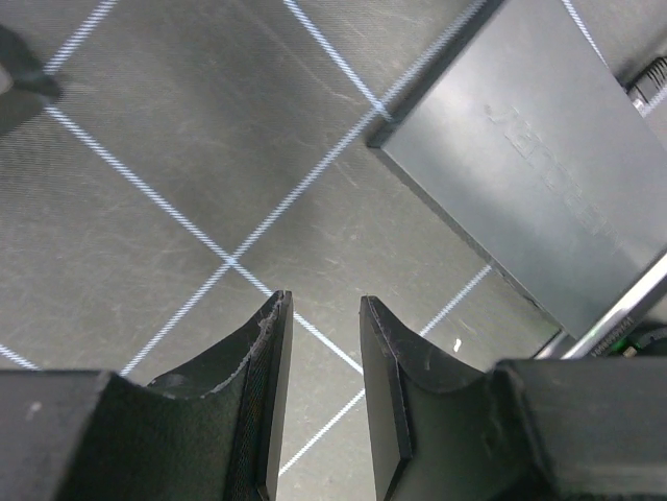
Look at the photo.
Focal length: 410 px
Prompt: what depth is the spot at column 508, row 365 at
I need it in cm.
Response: 3.6cm or so.

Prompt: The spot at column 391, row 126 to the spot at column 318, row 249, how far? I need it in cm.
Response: My estimate is 7.0cm.

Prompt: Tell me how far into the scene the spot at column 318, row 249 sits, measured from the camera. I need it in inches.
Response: 8.3in from the camera.

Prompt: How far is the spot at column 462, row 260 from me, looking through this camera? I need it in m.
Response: Roughly 0.228m.

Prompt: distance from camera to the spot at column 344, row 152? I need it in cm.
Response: Close to 20.0cm.

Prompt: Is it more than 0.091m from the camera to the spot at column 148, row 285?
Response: Yes.

